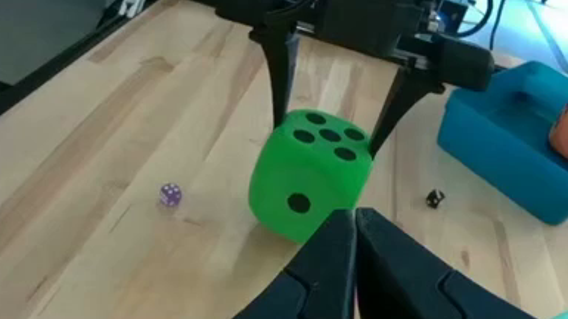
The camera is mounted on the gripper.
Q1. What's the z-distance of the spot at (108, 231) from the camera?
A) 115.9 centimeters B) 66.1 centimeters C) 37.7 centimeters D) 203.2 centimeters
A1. C)

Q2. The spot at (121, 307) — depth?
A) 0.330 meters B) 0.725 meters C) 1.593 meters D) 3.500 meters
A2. A)

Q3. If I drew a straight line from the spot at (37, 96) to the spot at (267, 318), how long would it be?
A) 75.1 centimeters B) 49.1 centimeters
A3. B)

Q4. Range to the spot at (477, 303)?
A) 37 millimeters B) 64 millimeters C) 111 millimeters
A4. B)

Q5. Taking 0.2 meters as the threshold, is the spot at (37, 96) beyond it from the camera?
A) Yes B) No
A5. A)

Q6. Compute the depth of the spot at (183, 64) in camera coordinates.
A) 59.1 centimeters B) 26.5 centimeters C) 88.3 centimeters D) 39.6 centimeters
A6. A)

